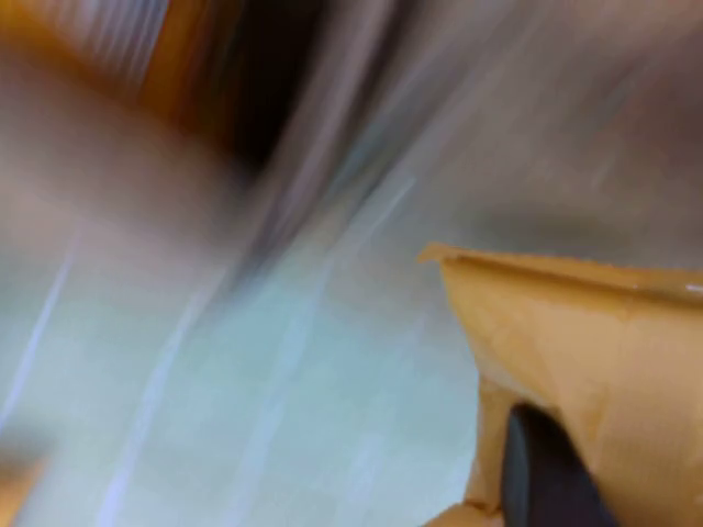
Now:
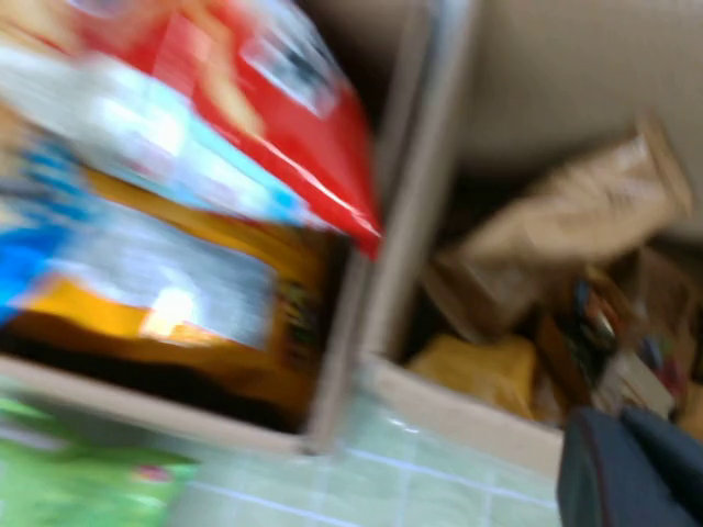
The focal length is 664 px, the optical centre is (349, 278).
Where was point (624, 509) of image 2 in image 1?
on the gripper
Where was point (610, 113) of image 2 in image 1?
out of view
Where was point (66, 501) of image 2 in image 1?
out of view
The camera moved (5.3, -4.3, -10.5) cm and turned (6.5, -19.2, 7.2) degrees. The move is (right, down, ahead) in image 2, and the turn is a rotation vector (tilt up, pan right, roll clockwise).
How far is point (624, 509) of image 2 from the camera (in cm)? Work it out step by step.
Match in image 1: it moves with the camera, so can't triangulate
Estimated depth: about 8.3 cm
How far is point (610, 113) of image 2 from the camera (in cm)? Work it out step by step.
Match in image 1: out of view, so can't triangulate
Estimated depth: about 28.9 cm
